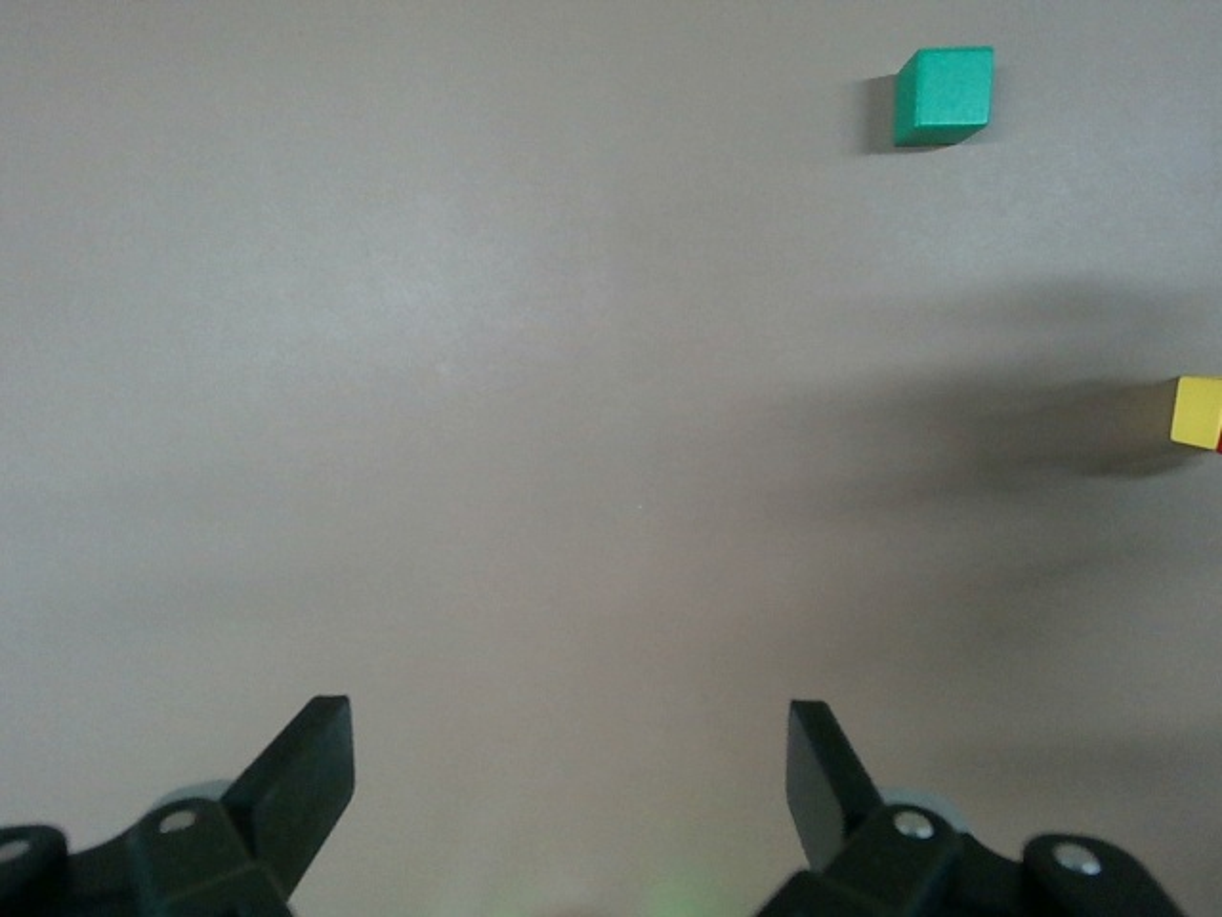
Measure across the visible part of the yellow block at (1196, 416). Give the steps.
Real size ≈ 5.1 cm
Endpoints: (1196, 377), (1196, 446)
Size in pixels = 446 - 377 = 69 px
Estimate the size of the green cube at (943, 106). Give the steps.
Real size ≈ 6.1 cm
Endpoints: (943, 48), (943, 144)
Size in pixels = 144 - 48 = 96 px
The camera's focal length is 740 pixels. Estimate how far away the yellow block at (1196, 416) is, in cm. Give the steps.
Depth = focal length * real size / size in pixels = 740 * 5.1 / 69 = 54.7 cm
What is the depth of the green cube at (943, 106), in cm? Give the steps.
Depth = focal length * real size / size in pixels = 740 * 6.1 / 96 = 47.0 cm
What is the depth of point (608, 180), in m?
0.557
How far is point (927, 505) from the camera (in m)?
0.584
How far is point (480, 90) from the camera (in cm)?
55.1
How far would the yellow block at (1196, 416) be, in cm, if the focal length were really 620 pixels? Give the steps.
Depth = focal length * real size / size in pixels = 620 * 5.1 / 69 = 45.8 cm
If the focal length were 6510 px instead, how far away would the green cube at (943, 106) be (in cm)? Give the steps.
Depth = focal length * real size / size in pixels = 6510 * 6.1 / 96 = 413.7 cm
